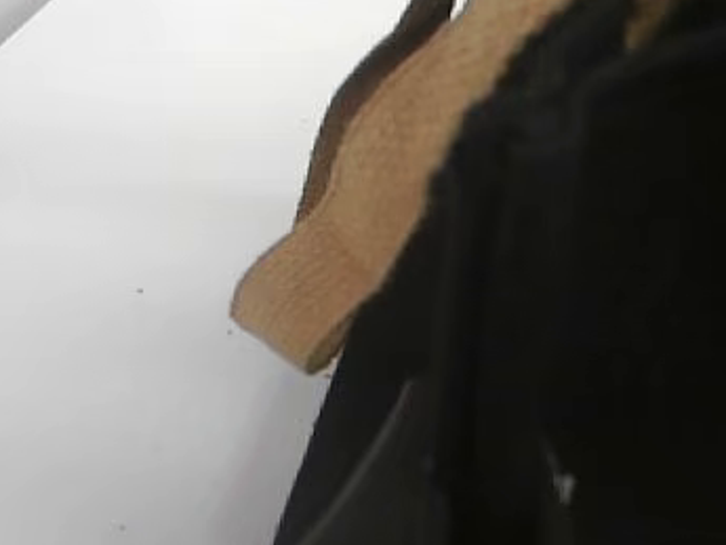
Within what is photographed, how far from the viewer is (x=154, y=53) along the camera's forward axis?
0.463 meters

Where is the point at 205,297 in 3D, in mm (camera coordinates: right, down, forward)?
(-50, 8, 337)

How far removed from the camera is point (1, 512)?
0.279 m

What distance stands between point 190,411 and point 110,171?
0.130 meters

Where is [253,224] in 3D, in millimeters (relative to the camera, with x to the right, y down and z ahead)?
(-38, -17, 366)

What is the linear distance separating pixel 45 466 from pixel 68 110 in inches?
7.34

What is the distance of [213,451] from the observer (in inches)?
11.37

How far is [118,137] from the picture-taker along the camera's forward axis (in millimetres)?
412

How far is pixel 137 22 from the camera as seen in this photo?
0.489 metres

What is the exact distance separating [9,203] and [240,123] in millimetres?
90

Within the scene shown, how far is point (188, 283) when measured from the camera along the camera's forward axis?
1.126 ft

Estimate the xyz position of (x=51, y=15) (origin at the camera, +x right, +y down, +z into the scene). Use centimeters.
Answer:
(-14.5, -12.1, 49.5)

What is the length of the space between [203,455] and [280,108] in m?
0.180

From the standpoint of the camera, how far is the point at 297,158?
0.395 metres

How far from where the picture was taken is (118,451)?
291 mm

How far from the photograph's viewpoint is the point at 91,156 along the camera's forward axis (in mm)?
403
